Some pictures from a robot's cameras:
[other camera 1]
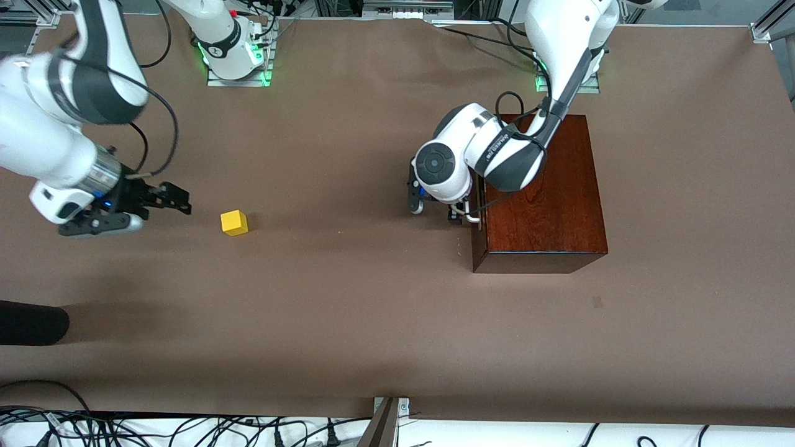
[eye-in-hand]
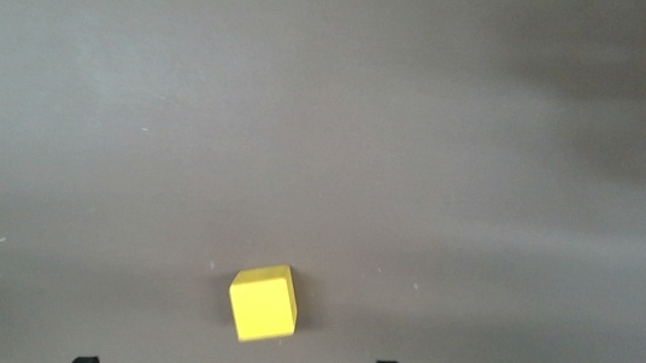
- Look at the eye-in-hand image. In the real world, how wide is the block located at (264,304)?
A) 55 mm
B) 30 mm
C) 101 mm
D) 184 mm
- A
